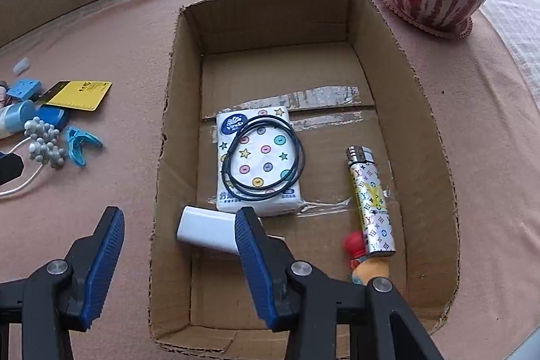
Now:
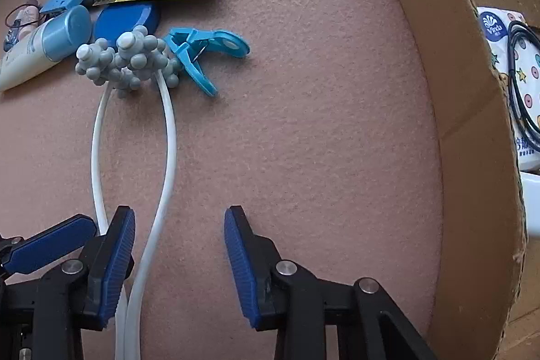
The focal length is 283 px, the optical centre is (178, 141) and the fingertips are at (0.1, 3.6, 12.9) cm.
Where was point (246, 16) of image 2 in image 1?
[109, 122]
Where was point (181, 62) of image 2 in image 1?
[67, 150]
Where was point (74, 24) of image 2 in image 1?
[23, 112]
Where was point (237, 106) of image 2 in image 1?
[92, 173]
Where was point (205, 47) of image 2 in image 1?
[83, 140]
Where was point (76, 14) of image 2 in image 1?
[26, 105]
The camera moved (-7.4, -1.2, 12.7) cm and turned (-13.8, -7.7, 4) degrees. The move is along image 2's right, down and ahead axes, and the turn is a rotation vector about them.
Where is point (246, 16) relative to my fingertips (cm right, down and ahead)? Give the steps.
Match in image 1: (109, 122)
Lens distortion: too large to triangulate
Estimated depth ≈ 14.6 cm
Right of the camera ≈ 3.9 cm
Down from the camera ≈ -7.1 cm
From the fingertips = (right, down, depth) − fingertips = (3.9, -7.1, 14.6) − (0.1, 3.6, 12.9) = (3.8, -10.7, 1.7) cm
Would closing now pinch that exact spot? no
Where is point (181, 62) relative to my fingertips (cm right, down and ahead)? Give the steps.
Match in image 1: (67, 150)
Lens distortion: too large to triangulate
Estimated depth ≈ 14.0 cm
Right of the camera = (x − centre x) × depth ÷ focal length = (181 − 178) × 14.0 ÷ 283 = 0.1 cm
Down from the camera = (y − centre y) × depth ÷ focal length = (62 − 141) × 14.0 ÷ 283 = -3.9 cm
From the fingertips = (right, down, depth) − fingertips = (0.1, -3.9, 14.0) − (0.1, 3.6, 12.9) = (0.0, -7.5, 1.1) cm
Would closing now pinch that exact spot? no
